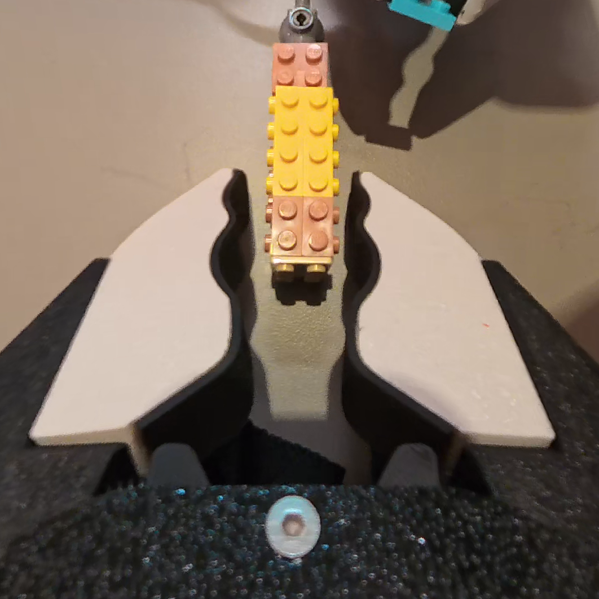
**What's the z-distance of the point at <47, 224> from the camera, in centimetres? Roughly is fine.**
about 15 centimetres

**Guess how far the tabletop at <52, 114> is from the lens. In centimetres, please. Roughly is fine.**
about 15 centimetres

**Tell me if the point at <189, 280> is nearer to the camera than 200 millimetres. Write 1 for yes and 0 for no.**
1

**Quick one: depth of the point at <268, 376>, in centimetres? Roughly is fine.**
about 14 centimetres

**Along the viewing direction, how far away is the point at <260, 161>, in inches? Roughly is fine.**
about 6 inches

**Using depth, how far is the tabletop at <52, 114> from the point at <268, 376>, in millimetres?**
about 115 millimetres

